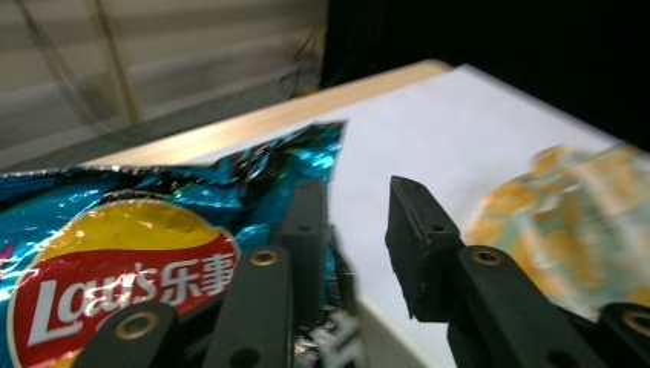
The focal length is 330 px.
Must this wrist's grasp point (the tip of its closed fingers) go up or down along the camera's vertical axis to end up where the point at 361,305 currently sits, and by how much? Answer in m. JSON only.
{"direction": "down", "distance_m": 0.050}

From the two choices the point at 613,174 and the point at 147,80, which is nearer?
the point at 613,174

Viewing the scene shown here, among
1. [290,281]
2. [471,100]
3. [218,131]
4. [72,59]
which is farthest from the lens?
[72,59]

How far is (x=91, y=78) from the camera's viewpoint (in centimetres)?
114.9

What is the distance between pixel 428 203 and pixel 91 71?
1.395m

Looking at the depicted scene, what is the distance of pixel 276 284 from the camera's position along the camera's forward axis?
0.204 ft

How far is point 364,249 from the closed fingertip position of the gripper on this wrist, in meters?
0.169

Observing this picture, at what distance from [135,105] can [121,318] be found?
1.509 m

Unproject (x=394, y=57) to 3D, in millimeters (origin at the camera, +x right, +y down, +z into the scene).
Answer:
(335, -593, 1559)

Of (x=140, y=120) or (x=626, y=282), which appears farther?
(x=140, y=120)

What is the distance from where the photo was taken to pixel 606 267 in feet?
0.701

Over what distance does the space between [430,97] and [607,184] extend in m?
0.285

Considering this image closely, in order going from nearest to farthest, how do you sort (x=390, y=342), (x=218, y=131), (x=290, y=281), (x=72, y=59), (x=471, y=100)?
1. (x=290, y=281)
2. (x=390, y=342)
3. (x=218, y=131)
4. (x=471, y=100)
5. (x=72, y=59)

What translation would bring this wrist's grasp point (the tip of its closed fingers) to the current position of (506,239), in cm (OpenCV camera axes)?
(12.1, 3.4, 12.5)

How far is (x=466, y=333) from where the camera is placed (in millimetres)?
67

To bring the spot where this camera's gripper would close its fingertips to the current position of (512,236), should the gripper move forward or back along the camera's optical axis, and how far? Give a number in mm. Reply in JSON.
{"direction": "forward", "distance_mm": 122}

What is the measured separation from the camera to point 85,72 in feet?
3.687

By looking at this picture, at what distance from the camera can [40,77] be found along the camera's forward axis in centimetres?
103.1

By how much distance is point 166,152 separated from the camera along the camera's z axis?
338 mm

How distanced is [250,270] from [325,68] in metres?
1.499

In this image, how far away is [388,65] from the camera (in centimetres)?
159.1

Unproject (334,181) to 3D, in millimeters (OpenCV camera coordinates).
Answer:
(11, -2, 325)

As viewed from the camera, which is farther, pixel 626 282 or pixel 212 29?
pixel 212 29

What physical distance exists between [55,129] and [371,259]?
1.433m

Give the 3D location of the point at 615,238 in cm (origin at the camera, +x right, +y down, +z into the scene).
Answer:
(18.6, 3.5, 20.9)

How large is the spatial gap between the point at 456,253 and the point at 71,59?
137.8 cm

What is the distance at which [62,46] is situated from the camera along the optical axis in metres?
1.037
